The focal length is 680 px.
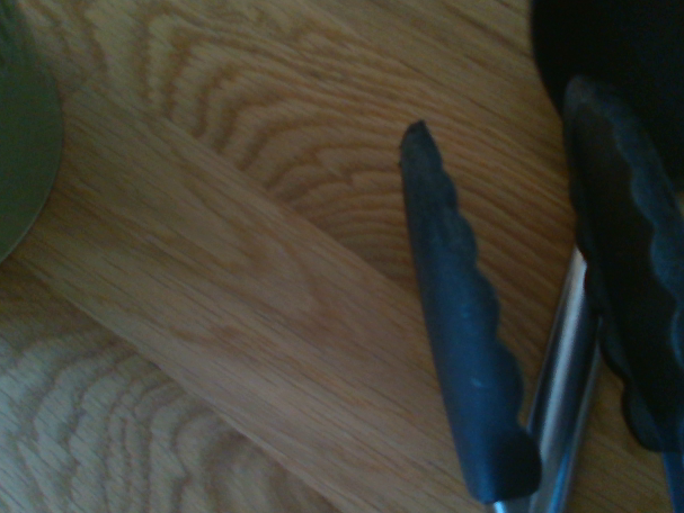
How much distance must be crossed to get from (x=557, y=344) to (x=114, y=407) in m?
0.108

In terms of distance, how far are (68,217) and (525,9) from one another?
13.6 centimetres

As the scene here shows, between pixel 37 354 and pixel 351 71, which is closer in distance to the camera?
pixel 37 354

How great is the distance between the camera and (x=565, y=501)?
0.526 ft

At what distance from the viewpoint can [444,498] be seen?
6.39 inches

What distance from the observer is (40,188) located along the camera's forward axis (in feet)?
0.548

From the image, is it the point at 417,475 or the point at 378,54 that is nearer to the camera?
the point at 417,475

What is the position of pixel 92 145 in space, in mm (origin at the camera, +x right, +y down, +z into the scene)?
(-64, -29, 178)

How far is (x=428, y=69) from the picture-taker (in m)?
0.188

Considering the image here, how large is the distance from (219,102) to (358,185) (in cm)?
4.3

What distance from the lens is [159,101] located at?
0.182m

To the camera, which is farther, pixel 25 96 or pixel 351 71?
pixel 351 71

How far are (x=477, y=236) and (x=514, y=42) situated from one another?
0.058 m

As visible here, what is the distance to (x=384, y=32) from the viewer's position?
0.624 feet

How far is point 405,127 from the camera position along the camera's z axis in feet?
0.603

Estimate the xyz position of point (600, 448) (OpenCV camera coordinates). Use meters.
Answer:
(0.062, 0.046, 0.166)

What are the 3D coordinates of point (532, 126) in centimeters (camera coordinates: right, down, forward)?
(5.2, -3.5, 18.6)

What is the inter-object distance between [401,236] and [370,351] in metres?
0.031

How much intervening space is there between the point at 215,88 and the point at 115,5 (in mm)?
37

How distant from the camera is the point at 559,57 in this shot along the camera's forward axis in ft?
0.621

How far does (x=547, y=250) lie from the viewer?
0.584 ft
